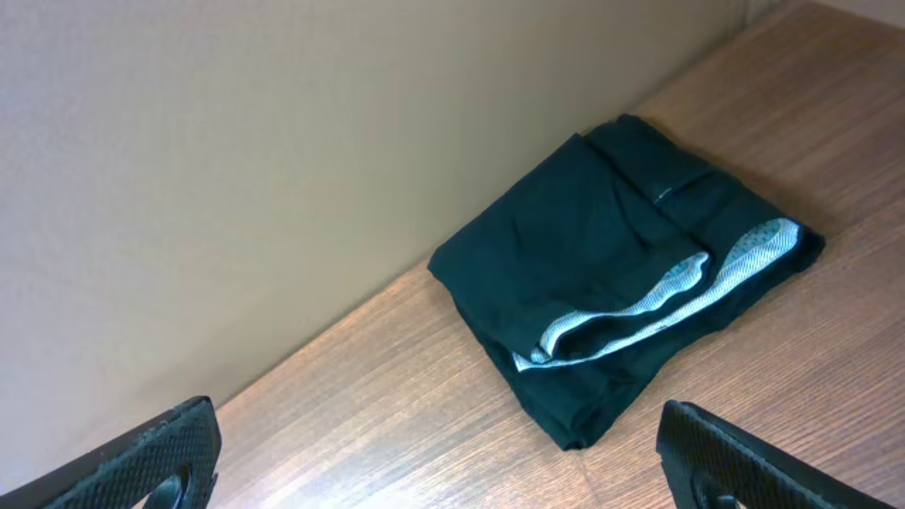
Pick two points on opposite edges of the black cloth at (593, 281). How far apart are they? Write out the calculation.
Physical size ≈ 28.0 cm
Opposite edges: (494, 363), (724, 173)
Size in the image = sqrt((724 - 494)^2 + (363 - 173)^2) = 298 px
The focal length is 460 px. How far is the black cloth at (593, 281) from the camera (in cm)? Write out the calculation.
Depth = focal length * physical size / size in the image = 460 * 28.0 / 298 = 43.2 cm
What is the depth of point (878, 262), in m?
0.359
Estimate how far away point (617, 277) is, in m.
0.415
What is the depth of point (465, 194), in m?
0.558
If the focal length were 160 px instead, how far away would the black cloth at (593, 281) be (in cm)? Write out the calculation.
Depth = focal length * physical size / size in the image = 160 * 28.0 / 298 = 15.0 cm
